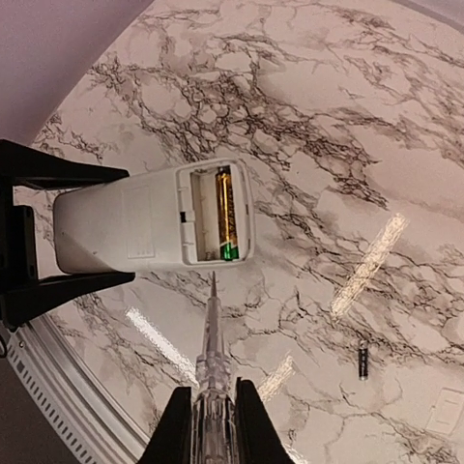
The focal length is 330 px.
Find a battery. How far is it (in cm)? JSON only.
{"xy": [227, 231], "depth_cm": 16.0}
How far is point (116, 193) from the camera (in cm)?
18.1
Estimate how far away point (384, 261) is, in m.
0.314
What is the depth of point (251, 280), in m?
0.359
